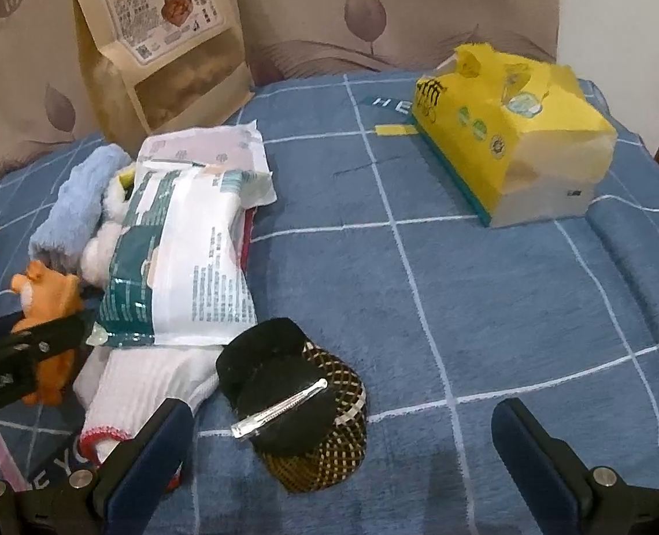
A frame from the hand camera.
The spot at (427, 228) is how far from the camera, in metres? 0.226 metres
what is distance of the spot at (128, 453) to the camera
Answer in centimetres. 6.9 centimetres
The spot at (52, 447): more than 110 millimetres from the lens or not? yes
